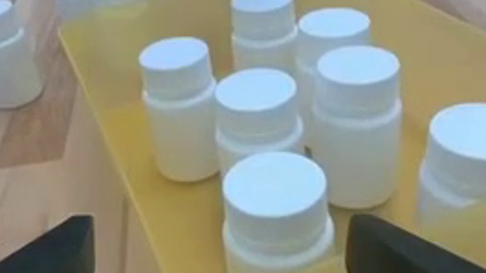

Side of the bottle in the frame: right.
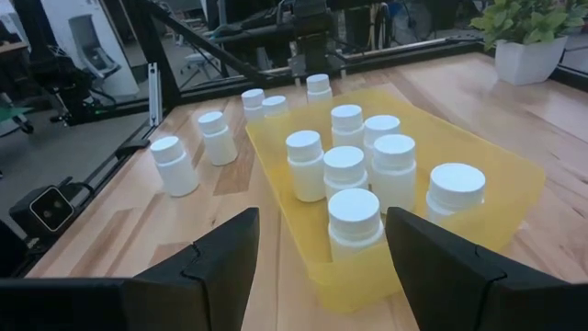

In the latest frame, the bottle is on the right.
